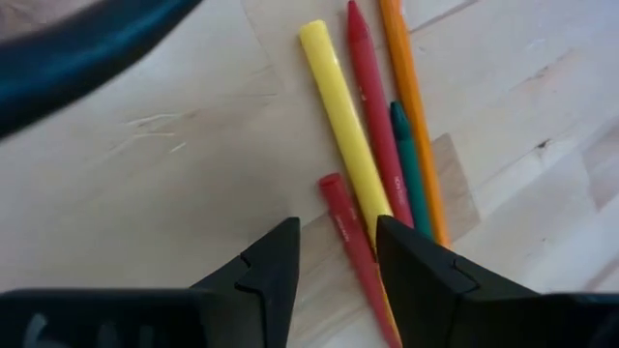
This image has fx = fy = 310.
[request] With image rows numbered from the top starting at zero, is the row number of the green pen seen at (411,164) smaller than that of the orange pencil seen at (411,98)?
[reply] no
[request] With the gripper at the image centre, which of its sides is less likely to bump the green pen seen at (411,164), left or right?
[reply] left
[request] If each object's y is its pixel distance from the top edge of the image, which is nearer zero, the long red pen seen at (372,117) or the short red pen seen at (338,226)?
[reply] the long red pen
